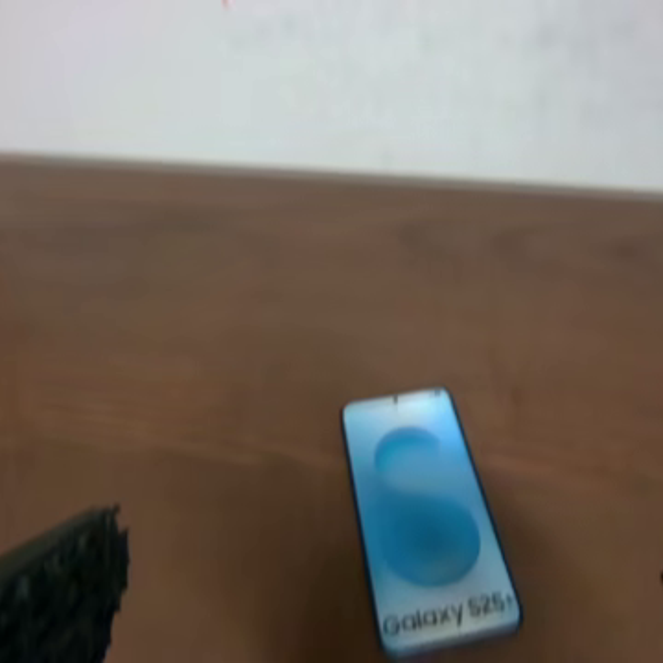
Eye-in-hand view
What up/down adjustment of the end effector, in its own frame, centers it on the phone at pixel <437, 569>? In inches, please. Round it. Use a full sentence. The TCP, moving up or down in the tool frame to center on the phone at pixel <437, 569>, needs to go 7 inches down.
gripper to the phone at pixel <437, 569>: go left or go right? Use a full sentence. Compared with the jaws, the phone at pixel <437, 569> is off to the right.
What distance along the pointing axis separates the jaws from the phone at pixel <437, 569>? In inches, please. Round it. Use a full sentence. Along the gripper's pointing direction, the phone at pixel <437, 569> lies ahead of the fingertips by 6 inches.
